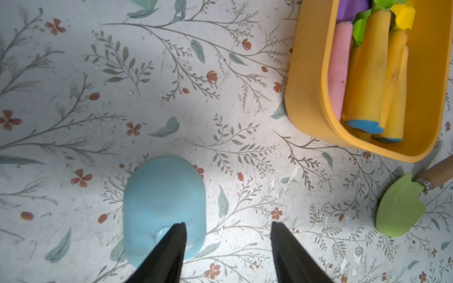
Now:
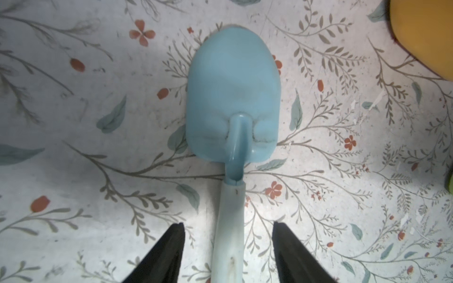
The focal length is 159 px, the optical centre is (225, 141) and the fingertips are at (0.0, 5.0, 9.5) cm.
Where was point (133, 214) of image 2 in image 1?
out of view
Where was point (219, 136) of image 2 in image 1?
[147, 251]
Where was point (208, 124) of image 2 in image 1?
[138, 242]
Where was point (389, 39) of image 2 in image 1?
[293, 127]
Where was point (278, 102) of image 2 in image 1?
[202, 203]
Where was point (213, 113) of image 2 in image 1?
[143, 233]
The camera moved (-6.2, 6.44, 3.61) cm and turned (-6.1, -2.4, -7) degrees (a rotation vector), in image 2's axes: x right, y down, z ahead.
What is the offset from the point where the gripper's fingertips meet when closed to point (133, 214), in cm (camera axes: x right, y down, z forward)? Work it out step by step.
Same point in image 1: out of view, so can't triangulate
Depth by eye ~ 11.3 cm
Right of the camera ~ -6.5 cm
Down from the camera ~ 4.9 cm
Offset = (right, down, depth) - fingertips = (-6.5, 4.9, 11.3) - (0.0, 5.0, 9.5) = (-6.5, -0.1, 1.8) cm
Between the fingers? no
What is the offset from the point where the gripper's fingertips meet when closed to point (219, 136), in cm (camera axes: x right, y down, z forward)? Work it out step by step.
Same point in image 1: (147, 251)
Lens distortion: small, but non-square pixels can throw off triangulation
Depth by eye ~ 10.6 cm
Right of the camera = (x - centre x) * depth / focal length = (219 - 225) * 10.6 / 159 = -0.4 cm
Down from the camera = (y - centre y) * depth / focal length = (136 - 141) * 10.6 / 159 = -0.3 cm
Offset = (right, down, depth) - fingertips = (-0.4, -0.3, 10.6) - (0.0, 5.0, 9.5) = (-0.4, -5.3, 1.1) cm
Between the fingers? no
